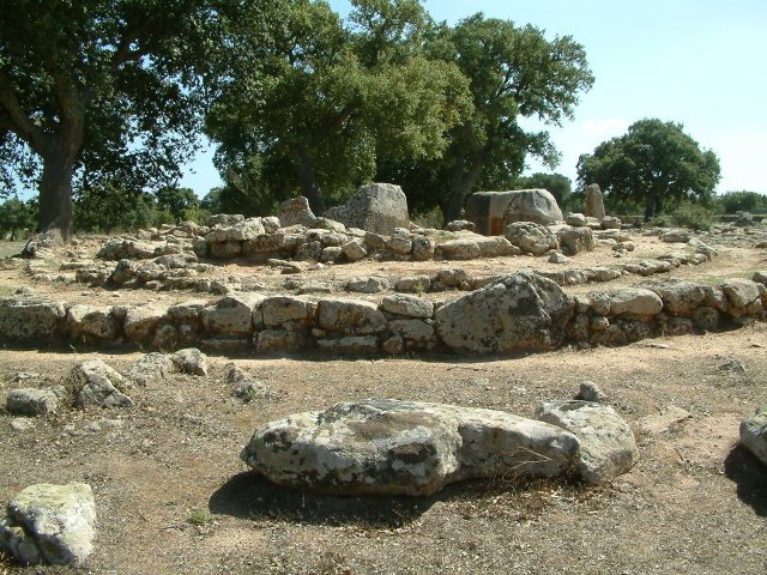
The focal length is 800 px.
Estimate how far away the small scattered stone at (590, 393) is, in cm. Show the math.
Edge pixels: (575, 394), (607, 398)
Physical span: about 25.6 cm
Apparent span = sqrt((607 - 575)^2 + (398 - 394)^2) = 32 px
Depth = focal length * physical span / apparent span = 800 * 25.6 / 32 = 640.0 cm
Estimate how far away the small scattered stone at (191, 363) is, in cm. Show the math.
Edge pixels: (171, 360), (207, 360)
Physical span: about 33.8 cm
Apparent span = 207 - 171 = 36 px
Depth = focal length * physical span / apparent span = 800 * 33.8 / 36 = 751.1 cm
